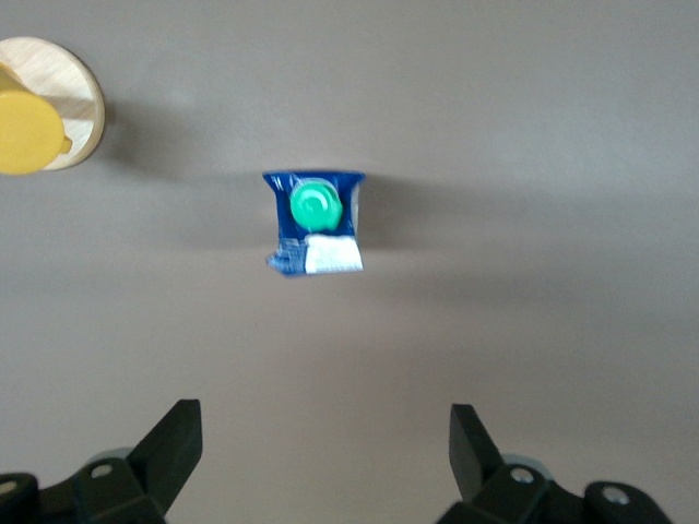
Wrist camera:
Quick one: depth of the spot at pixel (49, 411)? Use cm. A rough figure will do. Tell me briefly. 52 centimeters or so.
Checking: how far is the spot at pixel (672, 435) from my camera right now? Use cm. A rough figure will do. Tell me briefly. That's 56 centimeters.
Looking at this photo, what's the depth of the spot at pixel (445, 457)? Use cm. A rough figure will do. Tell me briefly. About 55 centimeters.
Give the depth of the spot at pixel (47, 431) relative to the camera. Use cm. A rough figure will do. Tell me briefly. That's 53 centimeters.
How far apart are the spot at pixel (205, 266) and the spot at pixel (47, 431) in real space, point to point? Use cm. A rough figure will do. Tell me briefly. Just about 30 centimeters.
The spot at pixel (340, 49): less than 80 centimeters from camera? yes
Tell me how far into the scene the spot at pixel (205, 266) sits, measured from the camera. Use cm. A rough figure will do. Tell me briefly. Somewhere near 49 centimeters.
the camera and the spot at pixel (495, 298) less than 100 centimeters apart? yes
